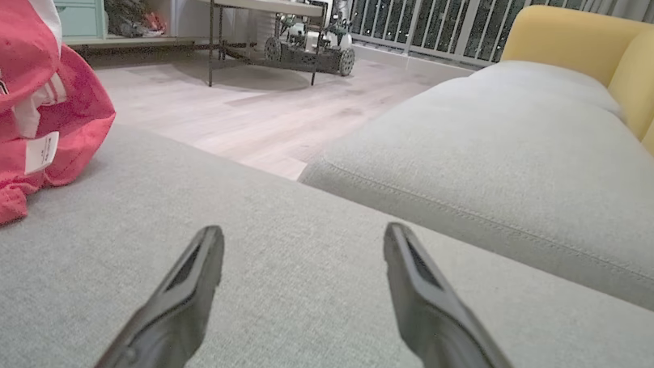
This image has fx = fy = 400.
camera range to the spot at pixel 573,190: 53.8 cm
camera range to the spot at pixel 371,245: 29.8 cm
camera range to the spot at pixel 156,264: 23.4 cm
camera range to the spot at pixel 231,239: 27.2 cm
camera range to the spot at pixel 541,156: 63.9 cm
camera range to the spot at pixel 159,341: 7.1 cm
